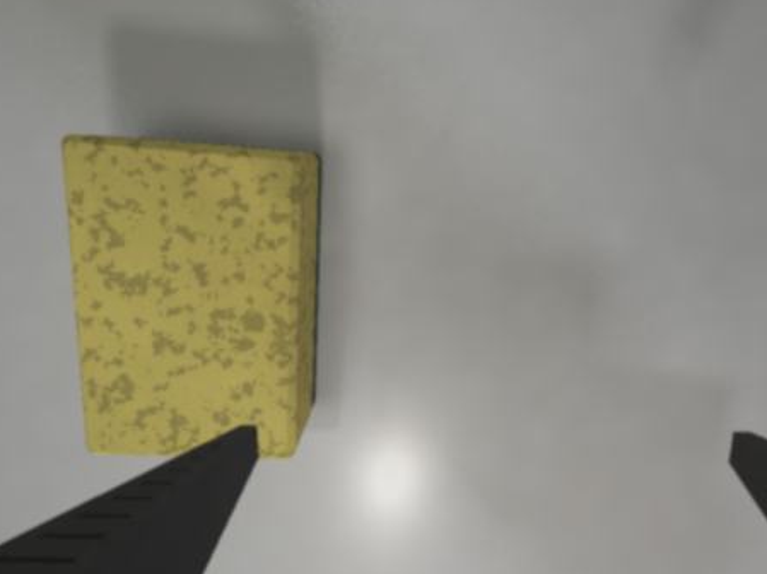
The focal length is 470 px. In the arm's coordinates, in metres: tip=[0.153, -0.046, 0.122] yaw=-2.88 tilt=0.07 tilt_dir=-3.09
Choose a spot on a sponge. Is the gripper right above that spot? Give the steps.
Sponge: at (193, 291)
Spot straight below the gripper: (459, 313)
Error right in the picture ≈ -0.078 m
Error up in the picture ≈ 0.020 m
Picture right, in the arm's axes = (cos(yaw), sin(yaw)) = (cos(-2.88), sin(-2.88)) = (-0.966, -0.259)
Picture up, in the arm's axes = (-sin(yaw), cos(yaw)) = (0.259, -0.966)
Move = error right × picture right + error up × picture up = -0.078 × (-0.966, -0.259) + 0.020 × (0.259, -0.966) = (0.081, 0.001) m
Goal = tip + move = (0.153, -0.046) + (0.081, 0.001) = (0.234, -0.045) m
Length of the move = √(0.081² + 0.001²) = 0.081 m
Lined up (within 0.02 m)? 0.081 ≥ 0.02, so no
